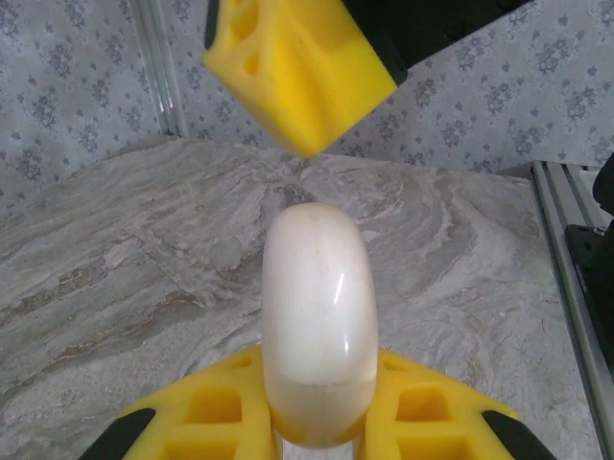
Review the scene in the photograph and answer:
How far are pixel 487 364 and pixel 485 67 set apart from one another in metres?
0.48

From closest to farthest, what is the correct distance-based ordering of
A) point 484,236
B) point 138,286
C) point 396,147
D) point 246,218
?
1. point 138,286
2. point 484,236
3. point 246,218
4. point 396,147

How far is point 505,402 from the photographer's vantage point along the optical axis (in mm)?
277

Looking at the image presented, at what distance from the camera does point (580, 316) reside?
34.2 cm

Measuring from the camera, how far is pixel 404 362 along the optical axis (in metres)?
0.08

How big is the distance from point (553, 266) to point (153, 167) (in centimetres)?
59.8

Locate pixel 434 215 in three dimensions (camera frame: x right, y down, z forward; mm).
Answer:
(161, -20, 494)

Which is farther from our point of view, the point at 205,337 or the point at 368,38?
the point at 205,337

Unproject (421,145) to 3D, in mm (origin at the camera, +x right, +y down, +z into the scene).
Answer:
(200, -156, 684)

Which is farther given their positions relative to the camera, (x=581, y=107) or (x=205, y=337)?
(x=581, y=107)

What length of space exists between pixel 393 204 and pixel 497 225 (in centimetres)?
13.3

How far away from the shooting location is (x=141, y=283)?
0.39 meters

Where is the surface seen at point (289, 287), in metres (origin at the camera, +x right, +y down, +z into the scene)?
(-0.004, 0.010, 0.064)

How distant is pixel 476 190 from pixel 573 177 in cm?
16.5

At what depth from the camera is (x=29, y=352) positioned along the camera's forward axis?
0.32 m

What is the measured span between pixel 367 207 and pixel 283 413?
1.523ft

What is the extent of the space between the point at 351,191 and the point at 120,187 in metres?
0.35

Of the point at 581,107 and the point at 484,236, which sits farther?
the point at 581,107

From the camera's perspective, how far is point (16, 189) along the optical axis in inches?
22.16

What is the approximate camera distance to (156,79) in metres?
0.78

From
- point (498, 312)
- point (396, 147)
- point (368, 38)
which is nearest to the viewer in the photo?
point (368, 38)

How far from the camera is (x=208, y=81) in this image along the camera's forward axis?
0.77m

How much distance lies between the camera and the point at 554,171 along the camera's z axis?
59.6 centimetres
